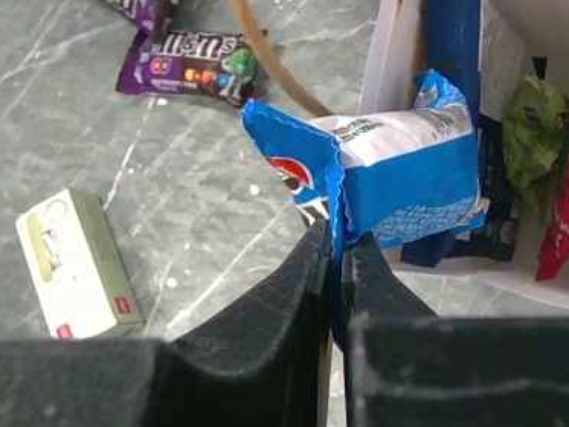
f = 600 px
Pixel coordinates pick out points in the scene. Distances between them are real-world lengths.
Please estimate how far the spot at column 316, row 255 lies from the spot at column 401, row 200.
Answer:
3.2cm
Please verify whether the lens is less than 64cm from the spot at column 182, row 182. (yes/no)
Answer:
Yes
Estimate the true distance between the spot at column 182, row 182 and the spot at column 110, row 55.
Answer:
13.5cm
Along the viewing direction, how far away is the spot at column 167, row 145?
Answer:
48.2cm
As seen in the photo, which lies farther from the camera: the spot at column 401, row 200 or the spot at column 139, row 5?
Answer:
The spot at column 139, row 5
